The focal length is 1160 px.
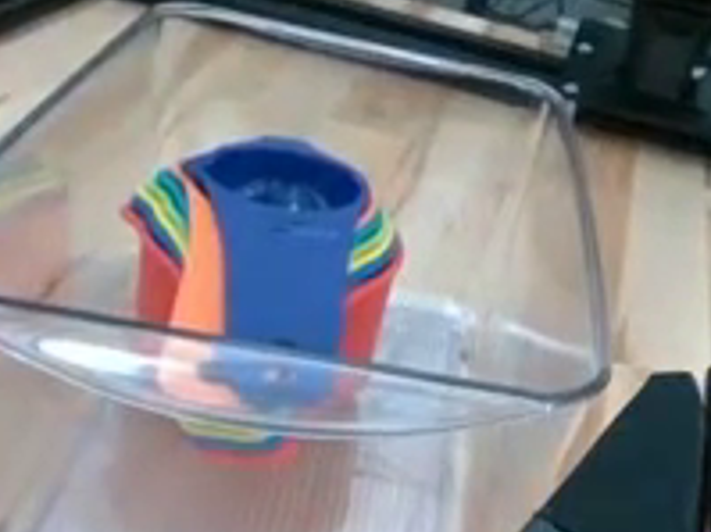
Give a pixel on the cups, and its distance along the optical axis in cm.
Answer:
(269,262), 35.4 cm

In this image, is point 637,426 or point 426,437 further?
point 426,437

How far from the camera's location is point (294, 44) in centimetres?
74.1

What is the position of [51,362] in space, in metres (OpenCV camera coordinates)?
(-0.058, 0.019, 0.244)

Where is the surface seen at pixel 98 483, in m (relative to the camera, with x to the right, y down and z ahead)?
(-0.055, 0.048, 0.274)

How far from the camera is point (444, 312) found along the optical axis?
48.4 centimetres

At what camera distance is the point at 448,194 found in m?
0.59

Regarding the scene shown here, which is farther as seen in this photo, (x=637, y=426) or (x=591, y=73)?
(x=591, y=73)

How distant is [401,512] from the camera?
12.04 inches

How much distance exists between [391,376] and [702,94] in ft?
1.78

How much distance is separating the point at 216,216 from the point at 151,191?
0.080 feet

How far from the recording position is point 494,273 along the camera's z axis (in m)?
0.52

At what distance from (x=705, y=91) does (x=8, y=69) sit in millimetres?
409

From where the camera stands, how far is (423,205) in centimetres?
57.5

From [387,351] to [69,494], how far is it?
18.8 cm

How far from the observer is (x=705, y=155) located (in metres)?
0.72

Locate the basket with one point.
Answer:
(512, 369)

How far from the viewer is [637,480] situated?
7.7 cm
